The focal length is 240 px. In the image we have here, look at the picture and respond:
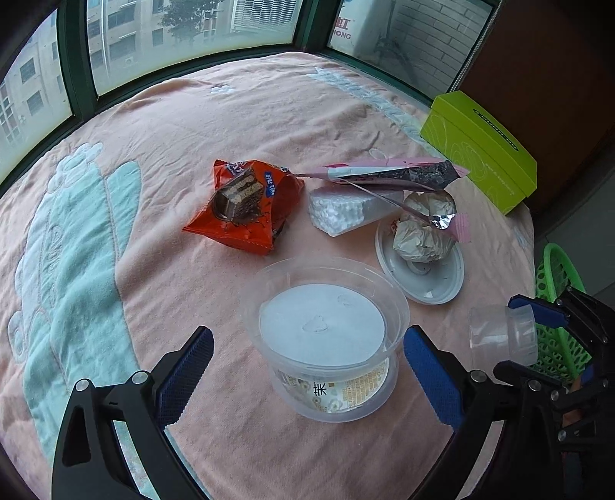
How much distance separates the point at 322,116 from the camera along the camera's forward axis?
284 millimetres

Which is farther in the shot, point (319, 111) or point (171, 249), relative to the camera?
point (319, 111)

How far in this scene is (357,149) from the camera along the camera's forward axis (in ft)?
0.867

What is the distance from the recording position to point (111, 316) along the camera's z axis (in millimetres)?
127

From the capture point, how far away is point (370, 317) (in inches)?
5.68

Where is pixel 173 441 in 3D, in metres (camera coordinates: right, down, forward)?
(-0.087, 0.117, 0.102)

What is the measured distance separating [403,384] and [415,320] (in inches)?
2.08

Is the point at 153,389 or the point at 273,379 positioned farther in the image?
the point at 273,379

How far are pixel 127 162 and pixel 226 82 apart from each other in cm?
23.9

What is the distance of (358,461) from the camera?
117mm

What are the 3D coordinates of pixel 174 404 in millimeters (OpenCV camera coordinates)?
(-47, 51, 64)

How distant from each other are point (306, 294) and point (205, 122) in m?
0.249

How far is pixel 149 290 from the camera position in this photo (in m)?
0.144

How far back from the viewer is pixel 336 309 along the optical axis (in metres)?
0.150

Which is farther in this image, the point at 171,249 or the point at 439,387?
the point at 171,249

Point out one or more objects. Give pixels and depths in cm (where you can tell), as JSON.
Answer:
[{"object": "green basket", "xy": [557, 276]}, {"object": "white foam block", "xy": [342, 209], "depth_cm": 15.6}, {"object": "clear plastic tub", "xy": [327, 339]}, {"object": "pink cloth", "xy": [192, 115], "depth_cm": 24.6}, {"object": "lime-green tissue box", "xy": [481, 149], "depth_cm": 26.0}, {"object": "white lid", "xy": [434, 276], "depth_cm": 19.4}]

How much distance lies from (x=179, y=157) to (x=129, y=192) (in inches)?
2.57

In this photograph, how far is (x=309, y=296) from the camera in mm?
160
